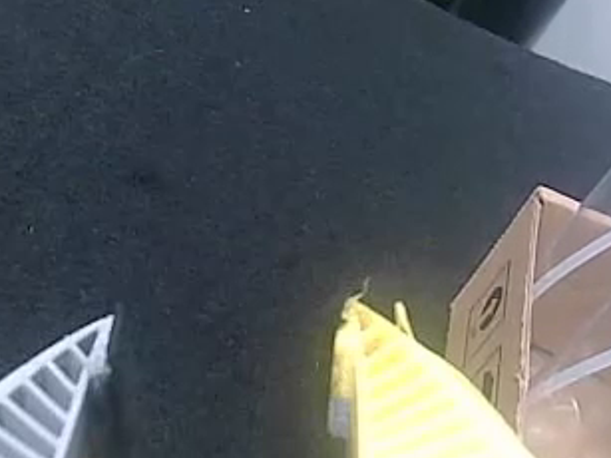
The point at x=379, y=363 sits 0.12 meters from the camera.
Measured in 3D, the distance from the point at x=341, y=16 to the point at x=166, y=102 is 0.11 meters.
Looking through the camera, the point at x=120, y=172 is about 0.26 meters away.
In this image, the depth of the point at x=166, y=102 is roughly 0.29 meters.
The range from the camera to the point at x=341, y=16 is 0.36 meters.
